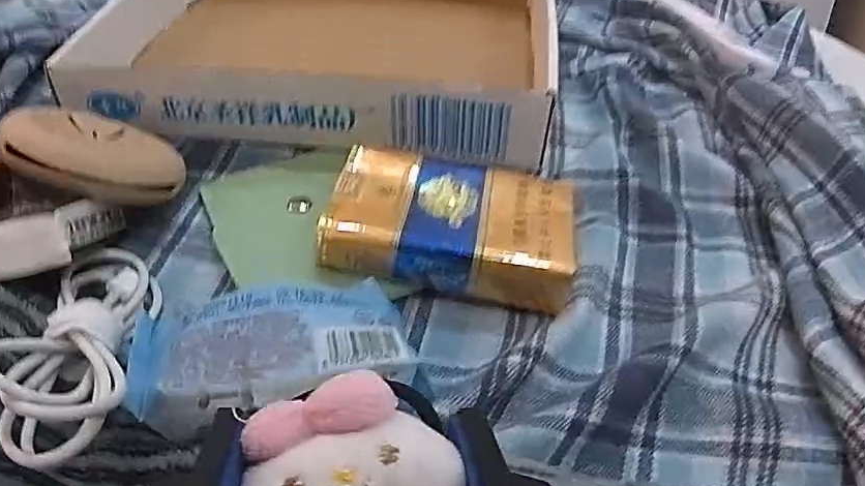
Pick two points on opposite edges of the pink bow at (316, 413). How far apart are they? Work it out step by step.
Real span ≈ 2.8 cm
Edge pixels: (242, 437), (391, 390)
Span in the image = √((391 − 242)² + (437 − 390)²) = 156 px
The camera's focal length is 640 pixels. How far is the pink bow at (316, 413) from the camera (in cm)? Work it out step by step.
Depth = focal length × real span ÷ span in the image = 640 × 2.8 ÷ 156 = 11.5 cm
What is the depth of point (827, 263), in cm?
20.0
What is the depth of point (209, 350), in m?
0.164
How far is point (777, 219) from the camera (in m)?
0.222
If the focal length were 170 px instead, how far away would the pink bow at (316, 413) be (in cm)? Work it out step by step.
Depth = focal length × real span ÷ span in the image = 170 × 2.8 ÷ 156 = 3.1 cm
